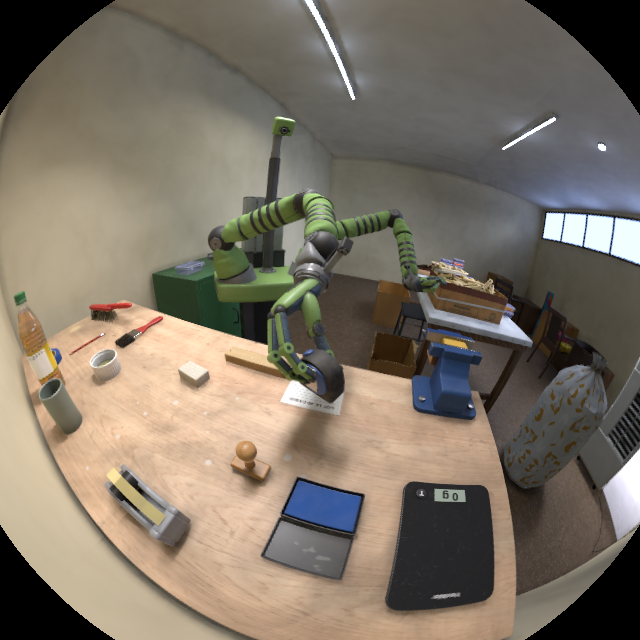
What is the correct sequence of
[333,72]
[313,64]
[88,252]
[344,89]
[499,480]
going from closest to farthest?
[499,480], [88,252], [313,64], [333,72], [344,89]

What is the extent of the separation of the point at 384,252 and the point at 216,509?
5030mm

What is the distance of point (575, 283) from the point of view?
7.159ft

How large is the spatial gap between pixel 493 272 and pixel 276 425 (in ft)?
18.212

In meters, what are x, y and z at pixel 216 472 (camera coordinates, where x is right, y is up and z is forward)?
(-0.169, -0.249, 0.289)

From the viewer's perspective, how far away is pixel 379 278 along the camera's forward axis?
4.949 metres

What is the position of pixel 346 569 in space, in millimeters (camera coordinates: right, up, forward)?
(35, -327, 169)

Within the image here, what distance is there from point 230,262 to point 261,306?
0.445 m

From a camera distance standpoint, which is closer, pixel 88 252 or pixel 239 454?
pixel 239 454

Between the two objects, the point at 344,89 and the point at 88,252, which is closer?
the point at 88,252

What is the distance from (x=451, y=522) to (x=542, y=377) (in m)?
3.260

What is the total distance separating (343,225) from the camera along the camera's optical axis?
3.382ft

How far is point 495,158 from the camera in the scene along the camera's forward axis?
2017 millimetres

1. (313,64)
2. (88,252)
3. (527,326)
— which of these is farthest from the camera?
(527,326)

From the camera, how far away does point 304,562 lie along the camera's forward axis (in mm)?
176

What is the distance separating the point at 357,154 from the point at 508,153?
9.618ft

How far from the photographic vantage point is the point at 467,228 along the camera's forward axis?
3904mm

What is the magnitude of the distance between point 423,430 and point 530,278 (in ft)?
19.421

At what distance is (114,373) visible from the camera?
0.415 m

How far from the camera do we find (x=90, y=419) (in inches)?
11.16

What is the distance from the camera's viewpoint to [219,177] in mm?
1525

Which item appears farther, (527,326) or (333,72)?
(527,326)

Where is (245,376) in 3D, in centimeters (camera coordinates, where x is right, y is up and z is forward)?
(-17.9, -13.6, 52.1)
